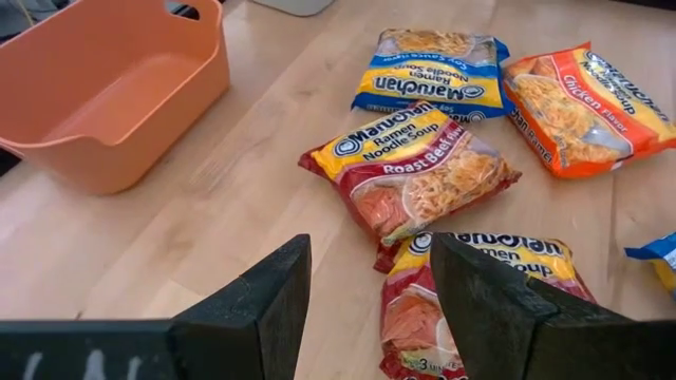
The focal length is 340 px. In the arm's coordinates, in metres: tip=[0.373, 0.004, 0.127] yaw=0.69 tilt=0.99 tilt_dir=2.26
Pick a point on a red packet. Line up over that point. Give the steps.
Red packet: pixel (414, 317)
Where the gripper would land: (357, 348)
Error right in the image ≈ 0.027 m
Error up in the image ≈ 0.003 m
Image right, in the arm's axes = (cos(yaw), sin(yaw)) = (cos(0.69), sin(0.69)) = (0.771, 0.637)
Image up, in the arm's axes = (-sin(yaw), cos(yaw)) = (-0.637, 0.771)
Move = error right × image right + error up × image up = 0.027 × (0.771, 0.637) + 0.003 × (-0.637, 0.771) = (0.019, 0.020) m
New position = tip + move = (0.373, 0.004) + (0.019, 0.020) = (0.392, 0.024) m
Length of the move = √(0.019² + 0.020²) = 0.028 m
Lined up before the move (within 0.02 m)? 0.028 ≥ 0.02, so no
